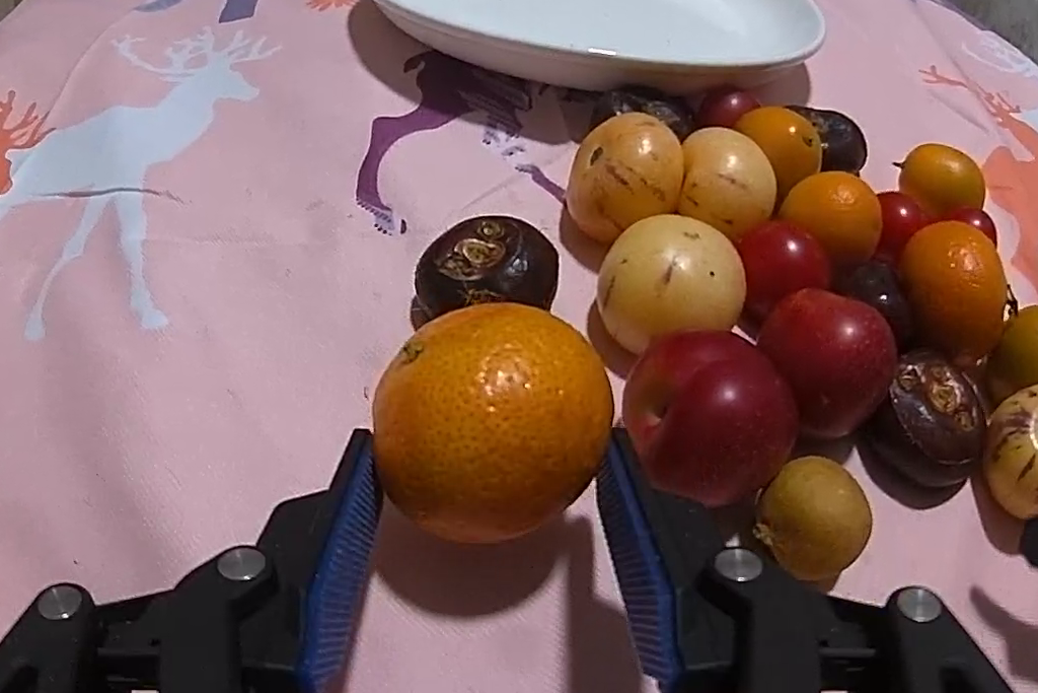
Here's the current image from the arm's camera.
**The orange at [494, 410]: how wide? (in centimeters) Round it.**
Edge to edge, the orange at [494, 410] spans 4 cm.

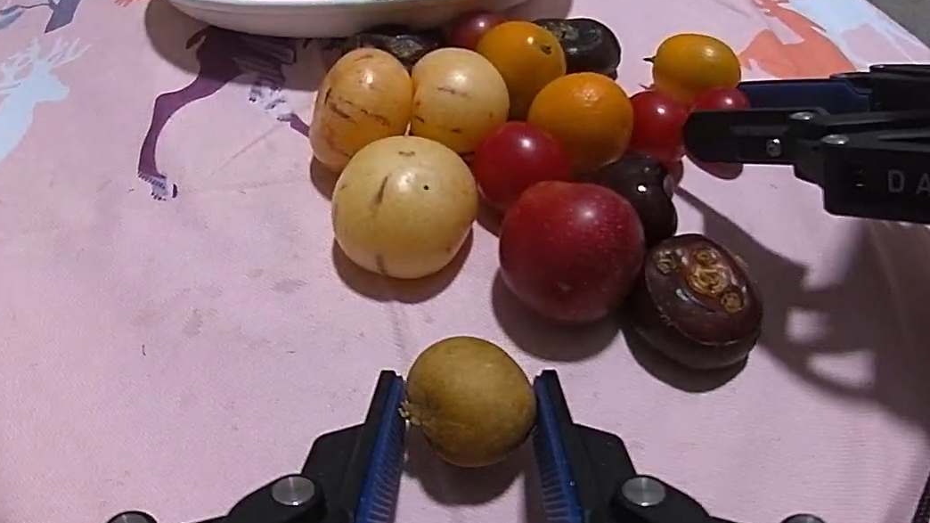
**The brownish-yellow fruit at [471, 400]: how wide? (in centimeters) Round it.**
Edge to edge, the brownish-yellow fruit at [471, 400] spans 3 cm.

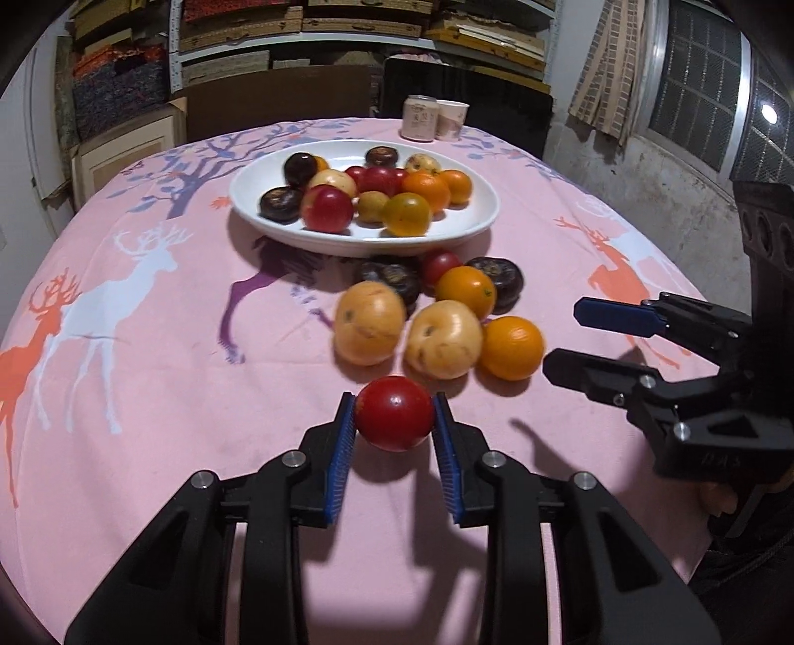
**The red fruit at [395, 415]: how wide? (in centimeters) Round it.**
Edge to edge, the red fruit at [395, 415] spans 3 cm.

